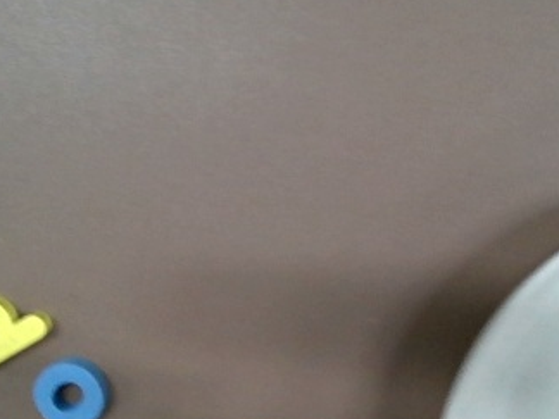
Query: What's the z-distance of the spot at pixel (94,43) from the camera?
Result: 9.2 inches
Query: At what distance from the camera does the spot at pixel (107,349) appear?
Result: 9.5 inches
Query: What's the distance to the spot at pixel (183,395) from the camera position?
Result: 9.6 inches
Query: Guess how far the spot at pixel (337,330) is from the lens.
Result: 9.5 inches
Query: What depth would a depth sensor at the camera report for the spot at pixel (76,200)?
Result: 9.4 inches
Query: the spot at pixel (173,316) further than 4.8 inches from cam
Answer yes or no.
Result: yes
Query: Depth reading at the spot at pixel (309,169)?
Result: 9.3 inches
